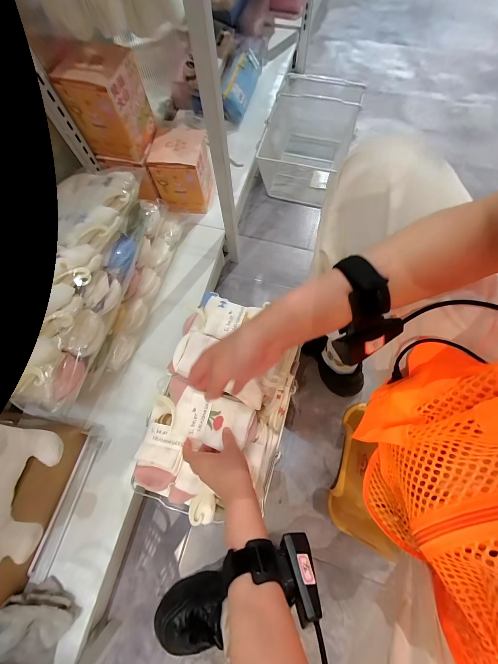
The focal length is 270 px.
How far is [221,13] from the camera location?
0.809 meters

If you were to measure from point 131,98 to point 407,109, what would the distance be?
104.4 cm

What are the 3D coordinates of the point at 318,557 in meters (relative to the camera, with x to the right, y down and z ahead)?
(0.145, 0.466, 0.551)

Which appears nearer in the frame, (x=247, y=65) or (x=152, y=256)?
(x=152, y=256)

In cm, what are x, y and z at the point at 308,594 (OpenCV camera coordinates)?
(5.6, 25.1, 25.4)

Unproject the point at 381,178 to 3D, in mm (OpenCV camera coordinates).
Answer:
(138, -160, 277)

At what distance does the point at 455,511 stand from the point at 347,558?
47.3 cm

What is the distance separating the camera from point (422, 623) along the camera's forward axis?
260mm

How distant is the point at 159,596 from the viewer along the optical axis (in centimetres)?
53.9

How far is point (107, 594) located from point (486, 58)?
2176mm

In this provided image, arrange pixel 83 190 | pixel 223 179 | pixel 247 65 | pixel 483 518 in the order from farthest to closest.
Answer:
1. pixel 247 65
2. pixel 223 179
3. pixel 83 190
4. pixel 483 518

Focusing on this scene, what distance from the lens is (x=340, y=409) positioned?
2.115 feet

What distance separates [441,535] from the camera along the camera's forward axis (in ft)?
0.701

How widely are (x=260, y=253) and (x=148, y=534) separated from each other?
2.501ft

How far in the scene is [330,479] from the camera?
59.5 centimetres

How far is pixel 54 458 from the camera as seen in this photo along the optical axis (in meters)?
0.389

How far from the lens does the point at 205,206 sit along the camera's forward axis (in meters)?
0.685

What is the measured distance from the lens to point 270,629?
0.679 ft

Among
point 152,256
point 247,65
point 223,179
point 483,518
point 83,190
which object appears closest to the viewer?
point 483,518

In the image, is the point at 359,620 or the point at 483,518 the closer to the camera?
the point at 483,518

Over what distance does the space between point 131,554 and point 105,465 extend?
22.3 centimetres

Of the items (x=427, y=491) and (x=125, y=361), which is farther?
(x=125, y=361)

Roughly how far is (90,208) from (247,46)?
0.845 m
